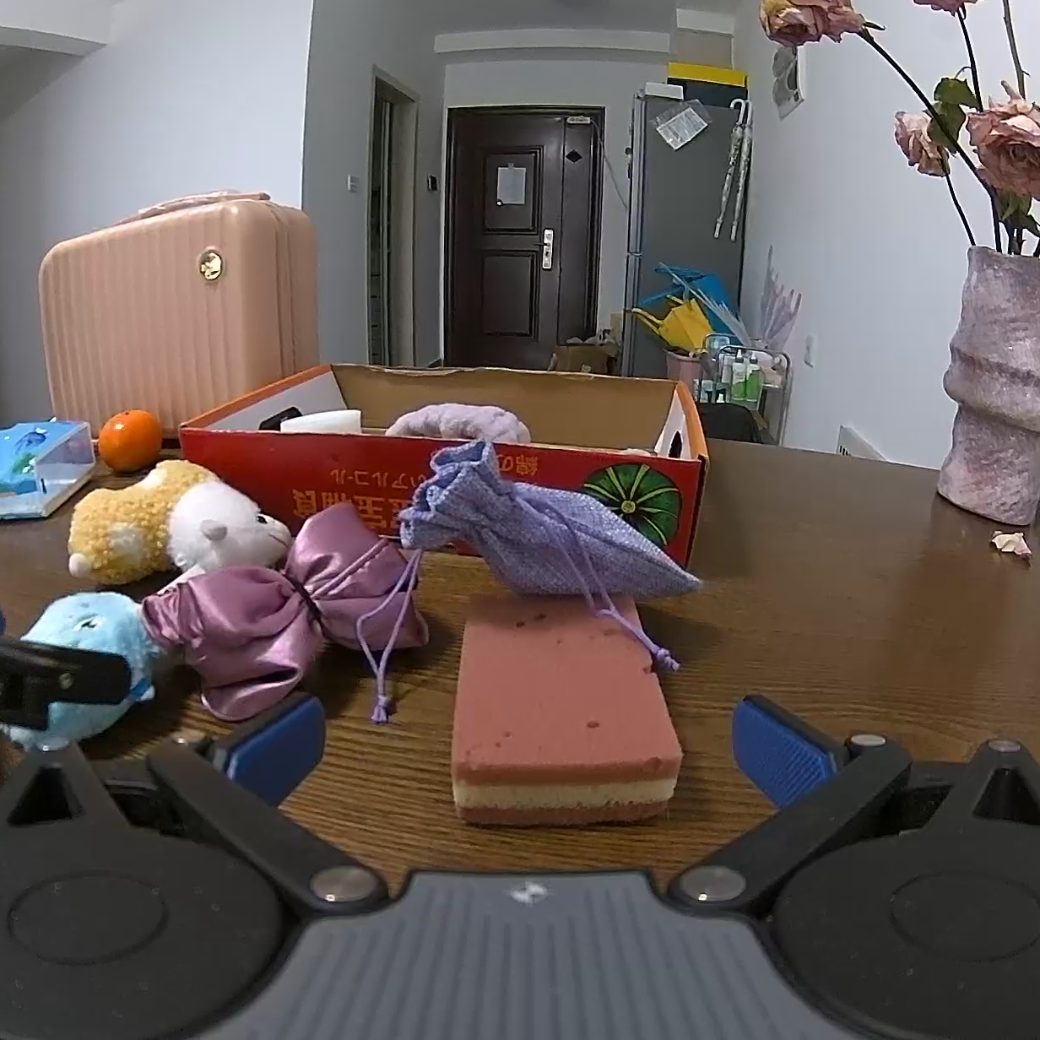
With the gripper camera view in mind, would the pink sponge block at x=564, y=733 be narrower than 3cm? nope
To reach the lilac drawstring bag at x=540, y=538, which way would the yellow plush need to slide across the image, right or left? right
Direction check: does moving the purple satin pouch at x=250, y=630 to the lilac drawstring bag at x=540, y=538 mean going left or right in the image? right
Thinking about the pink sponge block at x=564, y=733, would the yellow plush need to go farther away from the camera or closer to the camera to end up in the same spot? closer
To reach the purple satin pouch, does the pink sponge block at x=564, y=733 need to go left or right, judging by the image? left
